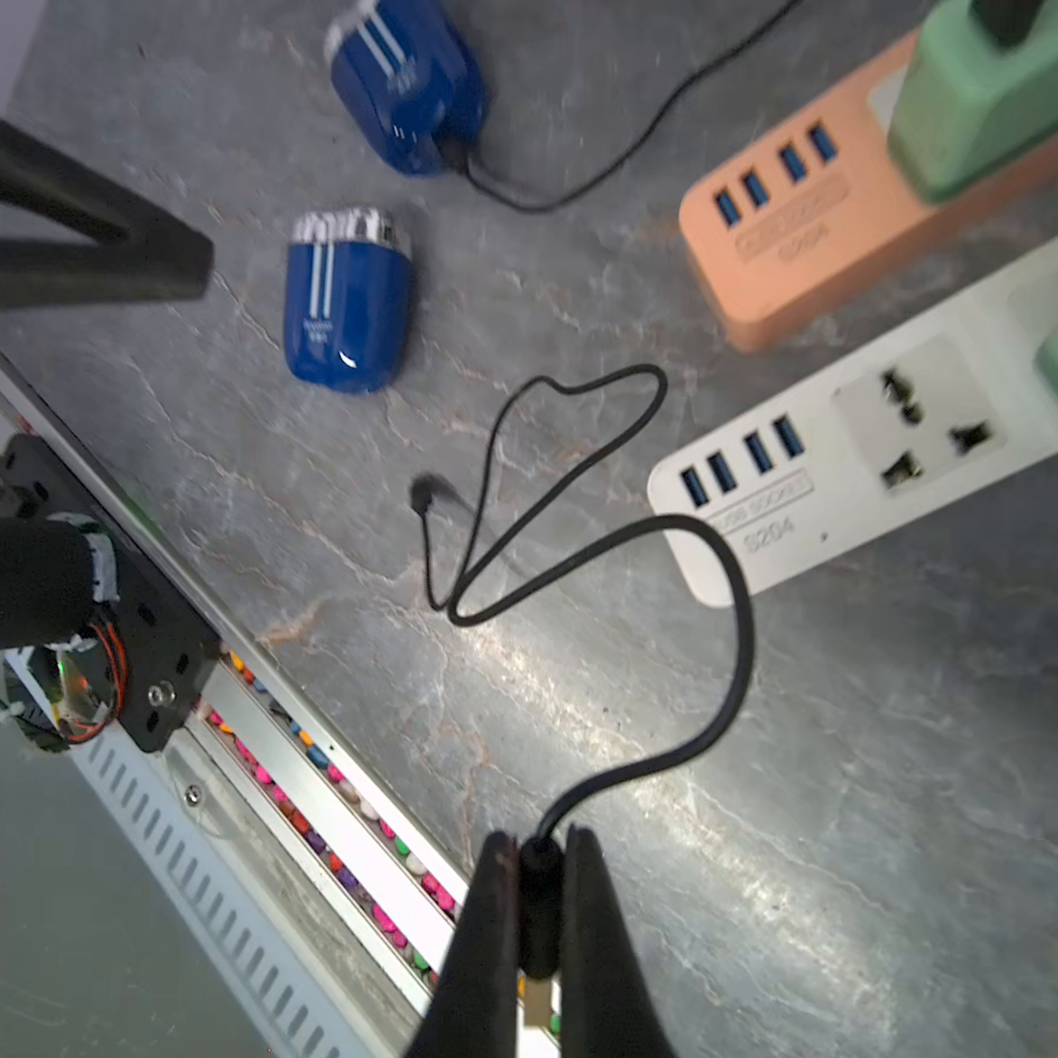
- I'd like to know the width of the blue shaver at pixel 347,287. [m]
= 0.052
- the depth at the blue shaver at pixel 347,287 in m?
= 0.250
